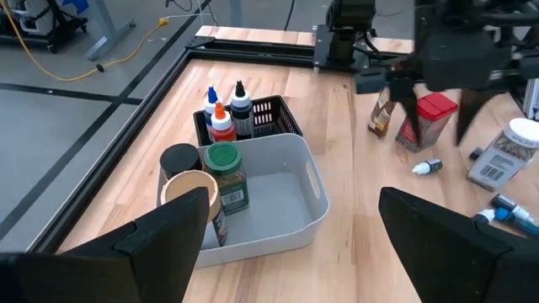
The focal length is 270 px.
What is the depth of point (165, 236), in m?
0.072
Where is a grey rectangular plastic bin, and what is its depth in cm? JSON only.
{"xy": [278, 202], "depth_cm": 39.9}
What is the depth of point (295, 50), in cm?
66.8
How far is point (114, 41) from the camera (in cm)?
244.6
